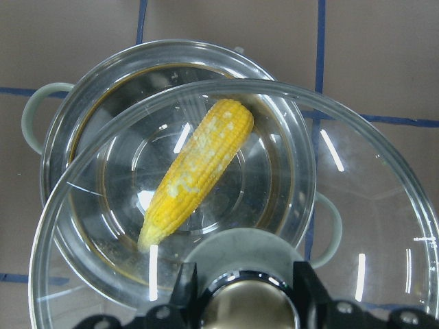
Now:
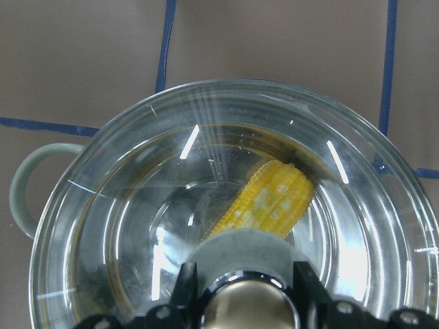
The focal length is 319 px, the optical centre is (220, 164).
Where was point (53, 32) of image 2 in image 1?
[51, 19]
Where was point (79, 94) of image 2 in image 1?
[73, 66]
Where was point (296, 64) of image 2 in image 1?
[246, 33]
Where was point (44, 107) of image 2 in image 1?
[46, 78]
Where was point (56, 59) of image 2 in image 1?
[54, 39]
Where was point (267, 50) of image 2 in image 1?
[223, 24]
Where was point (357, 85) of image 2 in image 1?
[296, 48]
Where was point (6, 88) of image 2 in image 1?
[15, 64]
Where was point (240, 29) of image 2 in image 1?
[200, 9]
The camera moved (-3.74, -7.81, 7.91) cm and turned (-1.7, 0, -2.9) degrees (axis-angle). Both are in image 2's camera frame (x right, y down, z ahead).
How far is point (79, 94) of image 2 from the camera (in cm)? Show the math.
In image 1: (73, 66)
Lens distortion: small
Corrected for the turn = (73, 66) rotated by (1.7, 0, 2.9) degrees = (77, 48)
Shift in y = 48 − 94 = -46 px
Pixels from centre = 48 − 164 = -116 px
Depth = (focal length × move down − pixels from centre × move ahead) ÷ shift = (319 × (-7.81) − (-116) × 7.91) ÷ (-46) = (-2491.39 − (-917.56)) ÷ (-46) = -1573.83 ÷ (-46) = 34.2 cm
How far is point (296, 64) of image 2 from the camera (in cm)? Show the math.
In image 1: (246, 33)
Lens distortion: small
Corrected for the turn = (246, 33) rotated by (1.7, 0, 2.9) degrees = (253, 23)
Shift in x = 253 − 296 = -43 px
Pixels from centre = 253 − 220 = 33 px
Depth = (focal length × move right − pixels from centre × move ahead) ÷ shift = (319 × (-3.74) − 33 × 7.91) ÷ (-43) = (-1193.06 − 261.03) ÷ (-43) = -1454.09 ÷ (-43) = 33.8 cm
